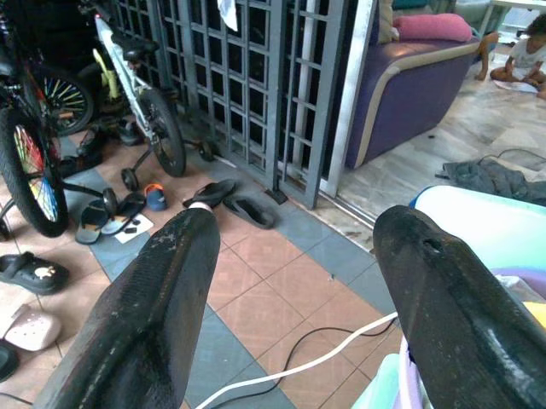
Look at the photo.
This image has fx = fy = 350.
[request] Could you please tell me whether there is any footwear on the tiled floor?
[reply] Yes, several sandals and other shoes are lying on the tiles.
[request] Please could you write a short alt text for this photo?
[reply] A gripper's two dark fingers reach over a tiled entrance with bikes and scattered footwear beside a metal gate, with a purple sofa inside.
[request] Hey, which is nearer the camera, the point at column 478, row 218 or point column 11, row 85? Return JSON.
[reply] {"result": "point at column 478, row 218"}
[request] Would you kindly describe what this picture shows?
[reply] Seen between two black gripper fingers, a tiled porch holds bicycles, sandals and a white hose or cable, while a metal grille gate opens onto a room with a purple sofa and a child sitting on the floor.
[request] camera to the bicycle at column 51, row 129 distance pls
Use metres. Return JSON.
[reply] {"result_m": 1.277}
[request] I need to know: is point column 391, row 231 nearer the camera than the metal grille gate at column 257, row 76 is? Return JSON.
[reply] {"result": true}
